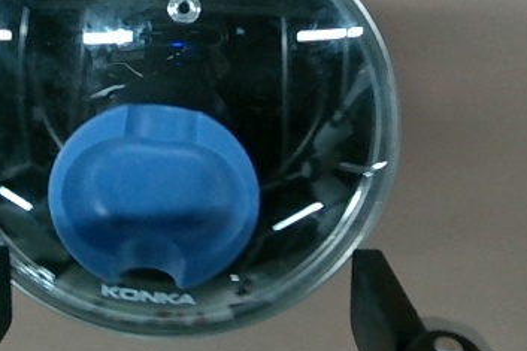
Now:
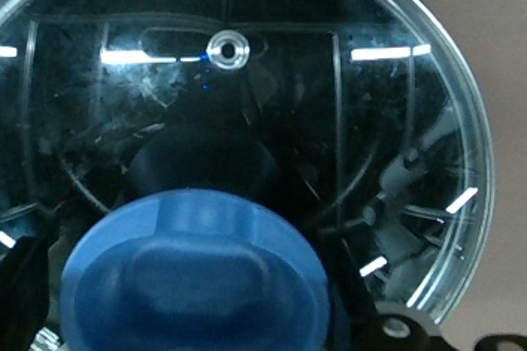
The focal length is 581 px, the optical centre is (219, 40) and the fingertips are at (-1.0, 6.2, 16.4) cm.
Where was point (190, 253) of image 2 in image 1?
[154, 154]
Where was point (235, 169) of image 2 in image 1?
[190, 102]
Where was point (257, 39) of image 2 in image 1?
[217, 17]
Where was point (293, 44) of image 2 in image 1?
[248, 25]
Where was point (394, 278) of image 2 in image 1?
[327, 218]
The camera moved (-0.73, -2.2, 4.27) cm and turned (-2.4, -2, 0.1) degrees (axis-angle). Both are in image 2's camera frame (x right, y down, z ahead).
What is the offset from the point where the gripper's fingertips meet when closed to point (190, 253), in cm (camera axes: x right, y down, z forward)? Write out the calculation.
Match in image 1: (154, 154)
Lens distortion: small
Corrected for the turn = (154, 154) rotated by (2.4, 2, -0.1) degrees = (175, 129)
Shift in y = 129 − 253 = -124 px
Pixels from centre = 129 − 40 = 89 px
Depth = (focal length × move down − pixels from centre × move ahead) / shift = (581 × (-2.2) − 89 × 4.27) / (-124) = (-1278.2 − 380.03) / (-124) = -1658.23 / (-124) = 13.4 cm
Right of the camera = (x − centre x) × depth / focal length = (190 − 219) × 13.4 / 581 = -0.7 cm
Down from the camera = (y − centre y) × depth / focal length = (253 − 40) × 13.4 / 581 = 4.9 cm
Offset = (right, down, depth) − fingertips = (-0.7, 4.9, 13.4) − (-1.0, 6.2, 16.4) = (0.3, -1.3, -3.0) cm
Between the fingers? maybe
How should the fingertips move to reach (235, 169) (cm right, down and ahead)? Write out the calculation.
Match in image 1: (190, 102)
Lens distortion: small
Corrected for the turn = (190, 102) rotated by (2.4, 2, -0.1) degrees = (210, 77)
Shift in y = 77 − 169 = -92 px
Pixels from centre = 77 − 40 = 37 px
Depth = (focal length × move down − pixels from centre × move ahead) / shift = (581 × (-2.2) − 37 × 4.27) / (-92) = (-1278.2 − 157.99) / (-92) = -1436.19 / (-92) = 15.6 cm
Right of the camera = (x − centre x) × depth / focal length = (235 − 219) × 15.6 / 581 = 0.4 cm
Down from the camera = (y − centre y) × depth / focal length = (169 − 40) × 15.6 / 581 = 3.5 cm
Offset = (right, down, depth) − fingertips = (0.4, 3.5, 15.6) − (-1.0, 6.2, 16.4) = (1.4, -2.7, -0.8) cm
Between the fingers? no
